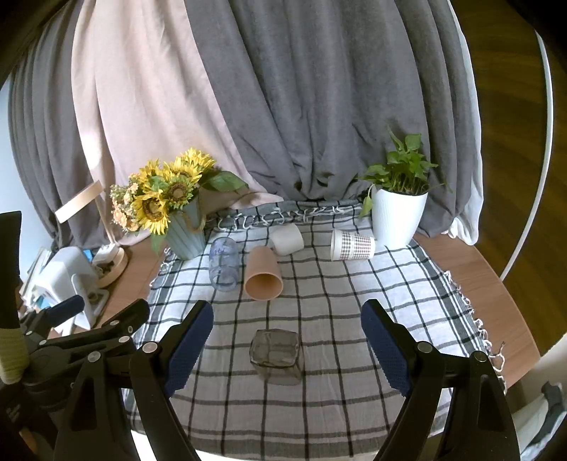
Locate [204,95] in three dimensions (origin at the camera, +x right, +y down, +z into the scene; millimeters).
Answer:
(-226, -411, 473)

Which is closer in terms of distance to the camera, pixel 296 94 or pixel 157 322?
pixel 157 322

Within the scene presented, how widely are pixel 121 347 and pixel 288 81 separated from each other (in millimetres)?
560

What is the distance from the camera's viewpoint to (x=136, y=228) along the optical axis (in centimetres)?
38.9

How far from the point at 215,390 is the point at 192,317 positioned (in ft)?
0.916

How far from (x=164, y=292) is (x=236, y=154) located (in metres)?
0.436

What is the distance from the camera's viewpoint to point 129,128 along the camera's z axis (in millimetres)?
428

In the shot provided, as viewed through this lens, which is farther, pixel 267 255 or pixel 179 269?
pixel 179 269

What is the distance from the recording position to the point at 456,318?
1.008ft

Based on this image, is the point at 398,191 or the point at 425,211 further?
the point at 425,211

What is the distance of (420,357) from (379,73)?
56.1 cm

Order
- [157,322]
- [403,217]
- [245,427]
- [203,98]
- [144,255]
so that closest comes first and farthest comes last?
[245,427], [157,322], [403,217], [203,98], [144,255]

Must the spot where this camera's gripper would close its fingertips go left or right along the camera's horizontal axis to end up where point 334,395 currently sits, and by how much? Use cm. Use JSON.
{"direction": "right", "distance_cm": 7.0}

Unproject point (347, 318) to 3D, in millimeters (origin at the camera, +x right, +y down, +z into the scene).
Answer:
(110, 135, 366)

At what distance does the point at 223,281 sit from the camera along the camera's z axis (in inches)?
17.21

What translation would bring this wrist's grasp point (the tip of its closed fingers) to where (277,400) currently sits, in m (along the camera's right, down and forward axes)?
(-0.014, 0.197, 0.132)

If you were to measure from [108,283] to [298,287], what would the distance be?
571 millimetres

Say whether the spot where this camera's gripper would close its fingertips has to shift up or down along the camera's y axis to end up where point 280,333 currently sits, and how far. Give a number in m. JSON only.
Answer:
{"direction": "down", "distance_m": 0.084}

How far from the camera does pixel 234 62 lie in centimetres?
36.5

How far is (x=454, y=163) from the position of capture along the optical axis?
36.9 cm

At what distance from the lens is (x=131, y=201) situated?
14.35 inches

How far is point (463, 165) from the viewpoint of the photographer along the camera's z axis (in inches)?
14.95

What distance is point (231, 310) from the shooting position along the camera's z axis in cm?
40.7

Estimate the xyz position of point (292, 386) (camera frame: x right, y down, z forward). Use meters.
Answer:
(0.010, 0.216, 0.279)

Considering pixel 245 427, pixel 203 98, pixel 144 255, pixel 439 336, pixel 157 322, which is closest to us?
pixel 245 427

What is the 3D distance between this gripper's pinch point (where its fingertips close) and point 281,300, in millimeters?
297

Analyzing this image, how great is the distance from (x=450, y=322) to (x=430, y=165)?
36.1 centimetres
